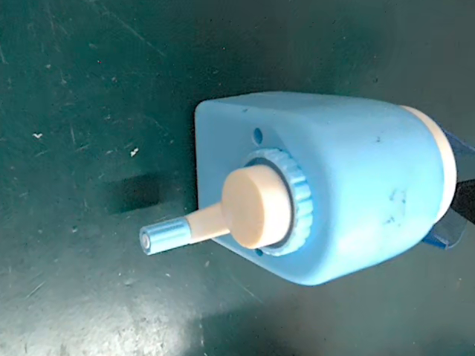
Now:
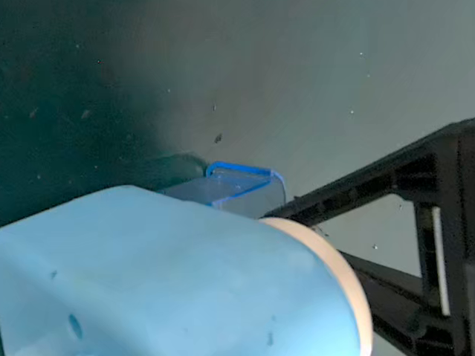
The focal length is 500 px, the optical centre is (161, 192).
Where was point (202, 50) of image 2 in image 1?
[370, 10]
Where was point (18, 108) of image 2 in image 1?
[256, 29]
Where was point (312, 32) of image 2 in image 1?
[457, 8]
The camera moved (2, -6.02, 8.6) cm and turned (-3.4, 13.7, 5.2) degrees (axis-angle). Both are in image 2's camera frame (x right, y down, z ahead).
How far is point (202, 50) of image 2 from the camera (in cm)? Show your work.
In image 1: (370, 10)
Lens distortion: small, but non-square pixels can throw off triangulation
Depth: about 17.3 cm
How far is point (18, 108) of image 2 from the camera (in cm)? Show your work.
In image 1: (256, 29)
Lens distortion: small, but non-square pixels can throw off triangulation
Depth: about 13.1 cm
